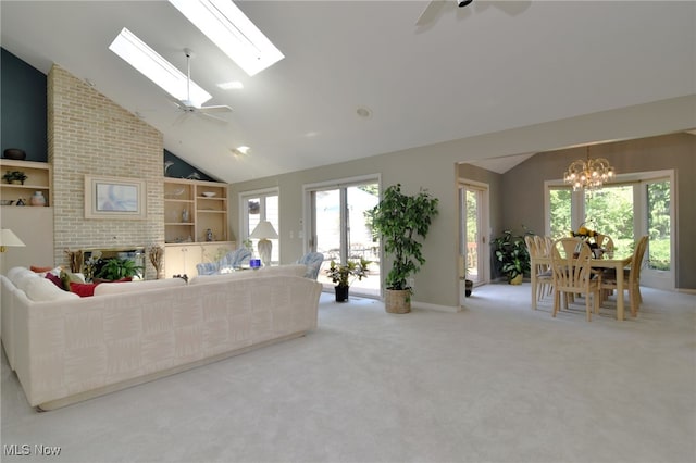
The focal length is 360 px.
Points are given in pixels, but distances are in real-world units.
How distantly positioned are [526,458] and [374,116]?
13.0 feet

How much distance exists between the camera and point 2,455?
180 cm

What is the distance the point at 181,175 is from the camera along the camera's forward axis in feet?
25.7

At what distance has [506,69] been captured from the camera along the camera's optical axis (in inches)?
137

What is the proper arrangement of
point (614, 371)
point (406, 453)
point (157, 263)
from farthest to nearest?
point (157, 263), point (614, 371), point (406, 453)

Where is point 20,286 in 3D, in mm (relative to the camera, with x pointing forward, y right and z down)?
(2895, -2653, 444)

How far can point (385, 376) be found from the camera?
107 inches

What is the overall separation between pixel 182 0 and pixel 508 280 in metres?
6.98

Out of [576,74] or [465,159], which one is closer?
[576,74]

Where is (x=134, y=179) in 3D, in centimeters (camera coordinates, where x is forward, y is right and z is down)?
(669, -400, -97)

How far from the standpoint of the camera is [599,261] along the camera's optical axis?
4324 mm

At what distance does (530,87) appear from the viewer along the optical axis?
11.9 feet

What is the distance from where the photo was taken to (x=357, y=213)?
19.7 feet

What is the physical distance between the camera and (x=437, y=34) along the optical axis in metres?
3.26

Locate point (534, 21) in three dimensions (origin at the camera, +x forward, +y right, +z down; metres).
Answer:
(2.96, 1.54, -1.74)

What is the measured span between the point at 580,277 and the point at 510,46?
2865mm

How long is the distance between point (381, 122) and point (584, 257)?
301cm

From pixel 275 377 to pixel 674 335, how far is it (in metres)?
4.01

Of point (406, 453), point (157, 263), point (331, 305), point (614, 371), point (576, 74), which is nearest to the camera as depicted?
point (406, 453)

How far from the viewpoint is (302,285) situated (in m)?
3.66

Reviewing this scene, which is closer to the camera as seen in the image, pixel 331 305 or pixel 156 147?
pixel 331 305

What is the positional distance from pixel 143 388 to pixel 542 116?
181 inches

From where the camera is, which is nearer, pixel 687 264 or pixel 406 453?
pixel 406 453
